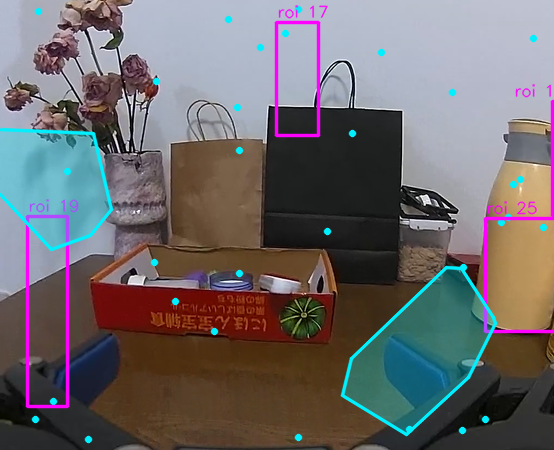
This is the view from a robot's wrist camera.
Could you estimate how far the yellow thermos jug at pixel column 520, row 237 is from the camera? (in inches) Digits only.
19.8
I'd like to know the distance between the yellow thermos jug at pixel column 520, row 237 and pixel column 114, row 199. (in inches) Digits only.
28.6
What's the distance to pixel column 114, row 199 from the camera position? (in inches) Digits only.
30.4
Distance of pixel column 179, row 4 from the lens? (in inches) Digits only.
31.7
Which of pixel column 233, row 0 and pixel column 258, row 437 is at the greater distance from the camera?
pixel column 233, row 0
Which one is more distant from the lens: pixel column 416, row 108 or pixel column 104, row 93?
pixel column 416, row 108
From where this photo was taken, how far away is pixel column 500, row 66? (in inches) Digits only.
29.6
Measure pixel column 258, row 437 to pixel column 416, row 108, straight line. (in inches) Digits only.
28.0
